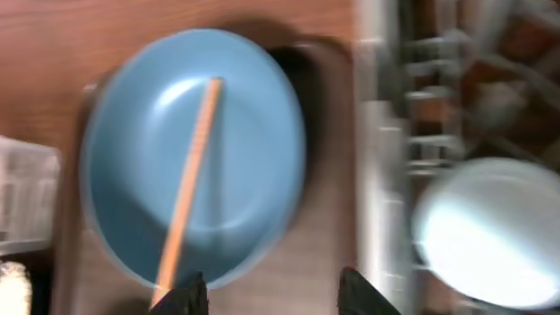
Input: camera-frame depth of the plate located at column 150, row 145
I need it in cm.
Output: Approx. 34.1 centimetres.
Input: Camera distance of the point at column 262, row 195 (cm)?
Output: Approx. 29.3 centimetres.
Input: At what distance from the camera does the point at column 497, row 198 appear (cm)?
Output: Approx. 14.5 centimetres.
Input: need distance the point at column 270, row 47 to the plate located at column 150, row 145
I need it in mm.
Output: Approx. 144 millimetres.
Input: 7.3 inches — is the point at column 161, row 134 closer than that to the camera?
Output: No.
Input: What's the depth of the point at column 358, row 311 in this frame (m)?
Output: Approx. 0.073 metres.
